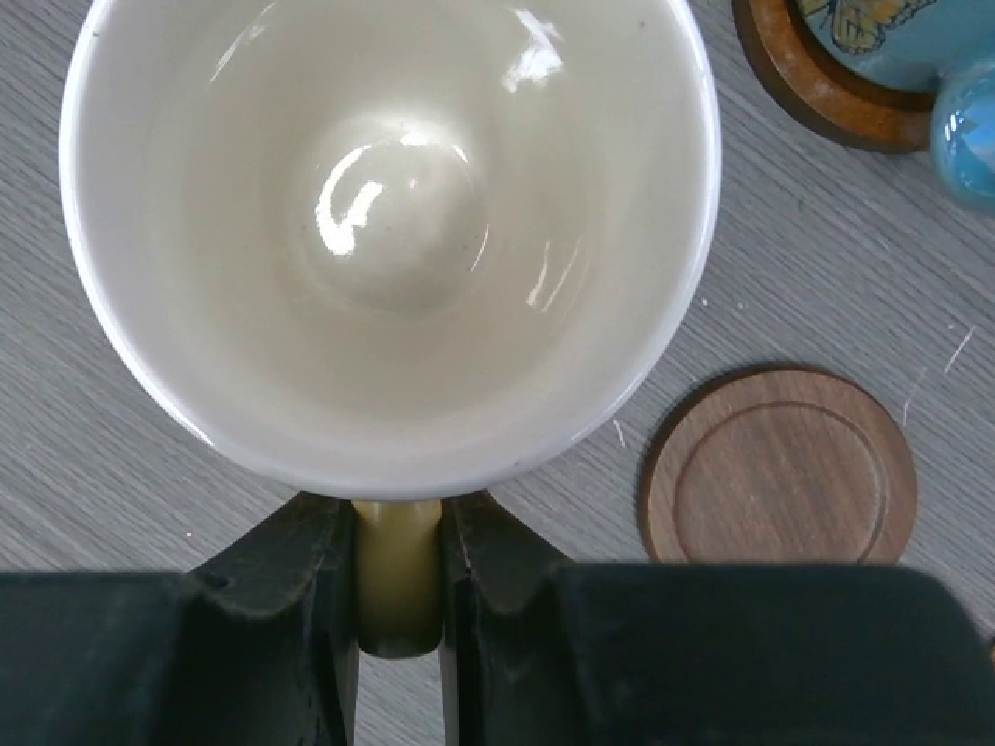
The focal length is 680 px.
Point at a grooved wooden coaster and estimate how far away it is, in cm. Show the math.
Pixel: (781, 467)
Edge pixels: (647, 466), (913, 466)
Size in pixels = 913 - 647 = 266 px
Real size ≈ 8.6 cm
Depth = focal length * real size / size in pixels = 680 * 8.6 / 266 = 22.0 cm
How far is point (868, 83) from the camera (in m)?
0.197
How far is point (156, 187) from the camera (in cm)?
9.2
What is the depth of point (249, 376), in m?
0.095
